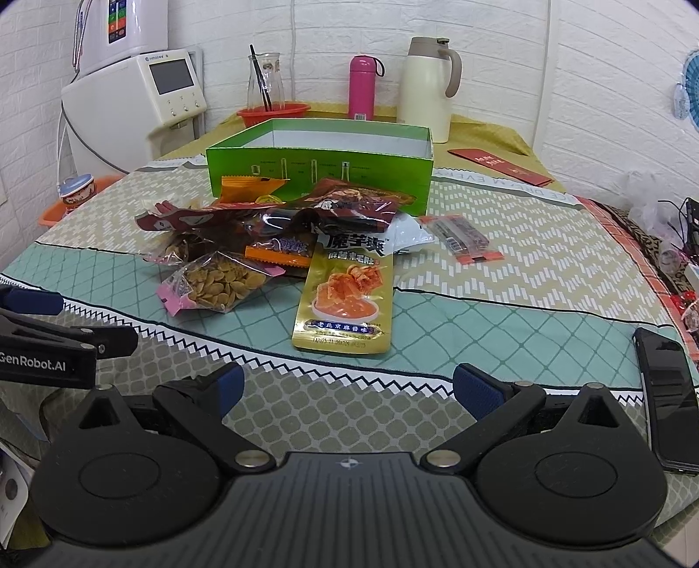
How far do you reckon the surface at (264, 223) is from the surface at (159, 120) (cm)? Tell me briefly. distance from the surface at (264, 223) to the surface at (159, 120) is roughly 67.6 centimeters
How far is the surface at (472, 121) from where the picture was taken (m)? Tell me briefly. In this image, the depth of the surface at (472, 121) is roughly 0.728 meters.
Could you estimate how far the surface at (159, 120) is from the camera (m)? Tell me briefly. From the lens, the surface at (159, 120) is about 0.640 meters away.
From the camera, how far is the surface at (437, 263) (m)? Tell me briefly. From the viewpoint of this photo, the surface at (437, 263) is 0.289 meters away.
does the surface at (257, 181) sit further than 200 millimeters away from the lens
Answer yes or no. yes
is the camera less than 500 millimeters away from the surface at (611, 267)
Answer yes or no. yes
